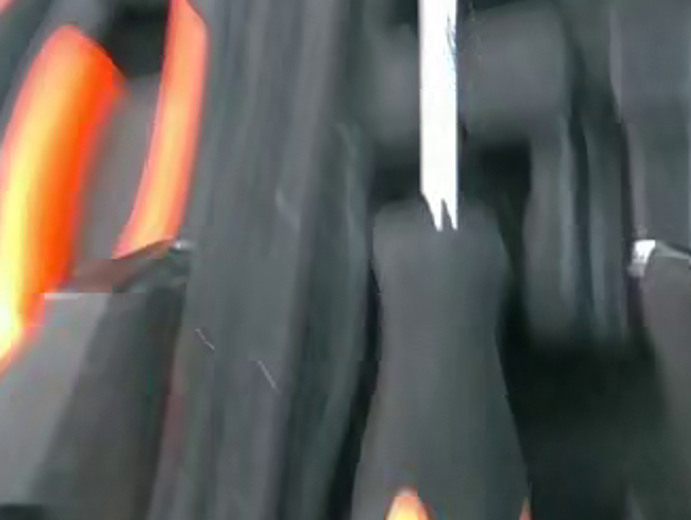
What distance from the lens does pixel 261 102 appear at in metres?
0.140

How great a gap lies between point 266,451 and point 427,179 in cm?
4.6

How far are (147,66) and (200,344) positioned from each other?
7.0 cm

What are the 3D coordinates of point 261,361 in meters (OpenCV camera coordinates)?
(-0.012, 0.014, 0.119)

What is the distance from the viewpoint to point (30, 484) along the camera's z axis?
0.215 ft

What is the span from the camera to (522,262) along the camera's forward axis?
0.388 feet

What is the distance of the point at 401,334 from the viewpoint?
11.6 cm

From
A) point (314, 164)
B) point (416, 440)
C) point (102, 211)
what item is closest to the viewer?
point (416, 440)

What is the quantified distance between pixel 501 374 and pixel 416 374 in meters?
0.011

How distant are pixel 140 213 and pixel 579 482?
0.279ft

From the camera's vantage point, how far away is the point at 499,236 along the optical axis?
119 millimetres

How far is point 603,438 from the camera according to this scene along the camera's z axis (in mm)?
109

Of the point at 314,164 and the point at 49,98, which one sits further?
the point at 49,98

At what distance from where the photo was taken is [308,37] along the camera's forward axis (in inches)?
5.61

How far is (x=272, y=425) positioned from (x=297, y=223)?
30 millimetres

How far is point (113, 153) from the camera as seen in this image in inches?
6.31

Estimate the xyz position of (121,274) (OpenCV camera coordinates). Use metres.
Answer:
(-0.026, 0.002, 0.098)

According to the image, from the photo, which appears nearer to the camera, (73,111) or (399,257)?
(399,257)

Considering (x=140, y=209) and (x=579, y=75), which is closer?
(x=579, y=75)

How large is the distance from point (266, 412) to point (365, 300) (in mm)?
22

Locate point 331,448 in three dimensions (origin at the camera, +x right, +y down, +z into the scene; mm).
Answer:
(-2, 25, 114)

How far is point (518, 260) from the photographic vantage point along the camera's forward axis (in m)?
0.118

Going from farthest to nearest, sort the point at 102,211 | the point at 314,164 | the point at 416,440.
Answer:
the point at 102,211 → the point at 314,164 → the point at 416,440
